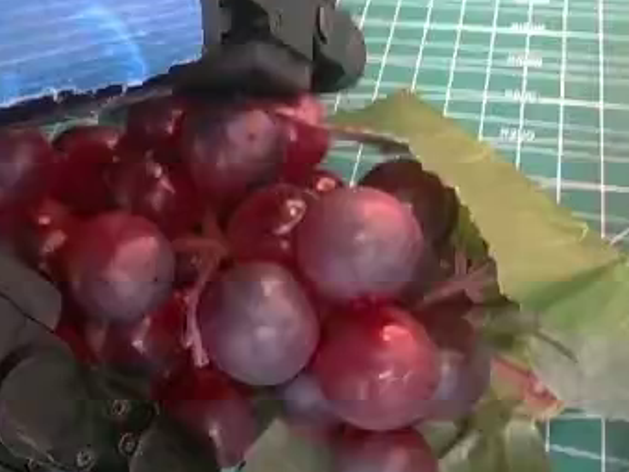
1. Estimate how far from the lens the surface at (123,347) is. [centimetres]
10.9 cm
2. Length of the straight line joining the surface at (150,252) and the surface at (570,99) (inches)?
5.5 in
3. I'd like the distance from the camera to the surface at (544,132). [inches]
7.8 in
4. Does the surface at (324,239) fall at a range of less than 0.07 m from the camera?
No
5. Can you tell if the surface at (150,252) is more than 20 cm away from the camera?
No
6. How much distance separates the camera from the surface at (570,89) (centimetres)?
20.9 cm
